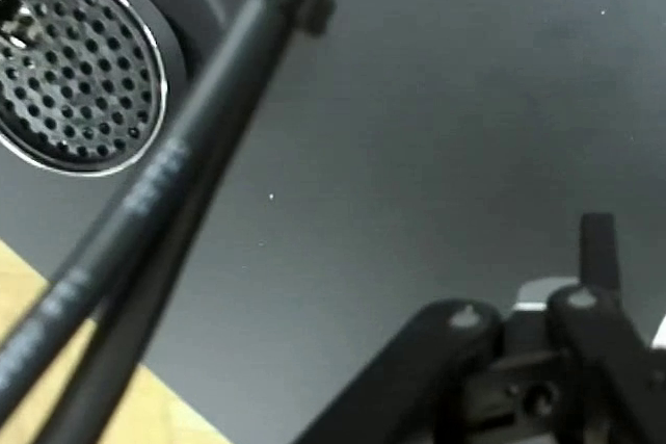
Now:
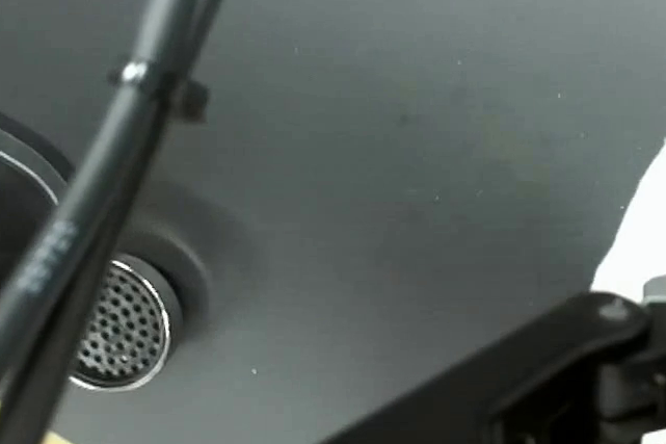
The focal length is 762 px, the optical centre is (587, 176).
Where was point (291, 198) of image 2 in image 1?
out of view
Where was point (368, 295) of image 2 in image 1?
[460, 133]
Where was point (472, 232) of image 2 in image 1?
[636, 80]
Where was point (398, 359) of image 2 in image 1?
[477, 232]
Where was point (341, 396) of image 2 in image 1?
[384, 262]
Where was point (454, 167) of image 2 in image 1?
out of view
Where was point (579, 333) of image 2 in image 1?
on the gripper
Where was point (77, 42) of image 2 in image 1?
out of view
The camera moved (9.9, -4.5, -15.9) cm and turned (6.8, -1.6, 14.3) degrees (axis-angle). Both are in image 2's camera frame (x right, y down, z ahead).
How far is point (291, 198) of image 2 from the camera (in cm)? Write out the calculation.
Same point in image 1: out of view, so can't triangulate
Estimated depth ≈ 49.2 cm
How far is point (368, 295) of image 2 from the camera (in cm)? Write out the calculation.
Same point in image 1: (460, 133)
Lens distortion: small
With the camera's turn undone = (460, 133) rotated by (-6.8, 1.6, -14.3) degrees = (486, 253)
Shift in x = 486 − 368 = 118 px
Pixels from centre = 486 − 587 = -101 px
Depth = (focal length × move right − pixels from centre × move ahead) / shift = (762 × 9.9 − (-101) × (-15.9)) / 118 = (7543.8 − 1605.9) / 118 = 5937.9 / 118 = 50.3 cm
